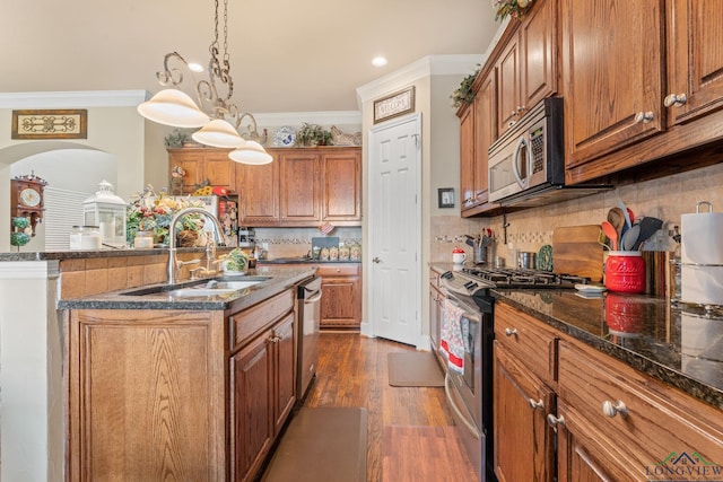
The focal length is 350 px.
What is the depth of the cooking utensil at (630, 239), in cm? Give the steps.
Edges: (635, 224), (629, 251)
Real size ≈ 11.0 cm
Apparent size = √((635 − 629)² + (251 − 224)²) = 28 px
Depth = focal length × real size / apparent size = 350 × 11.0 / 28 = 137.5 cm
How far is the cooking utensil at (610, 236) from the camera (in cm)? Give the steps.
Edges: (604, 220), (617, 250)
Real size ≈ 13.6 cm
Apparent size = √((617 − 604)² + (250 − 220)²) = 33 px
Depth = focal length × real size / apparent size = 350 × 13.6 / 33 = 144.2 cm
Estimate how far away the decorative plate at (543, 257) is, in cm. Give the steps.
Edges: (544, 244), (544, 271)
Real size ≈ 17.6 cm
Apparent size = 271 − 244 = 27 px
Depth = focal length × real size / apparent size = 350 × 17.6 / 27 = 228.1 cm
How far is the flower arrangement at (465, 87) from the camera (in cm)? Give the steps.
Edges: (480, 66), (452, 104)
Real size ≈ 41.8 cm
Apparent size = √((480 − 452)² + (104 − 66)²) = 47 px
Depth = focal length × real size / apparent size = 350 × 41.8 / 47 = 311.3 cm
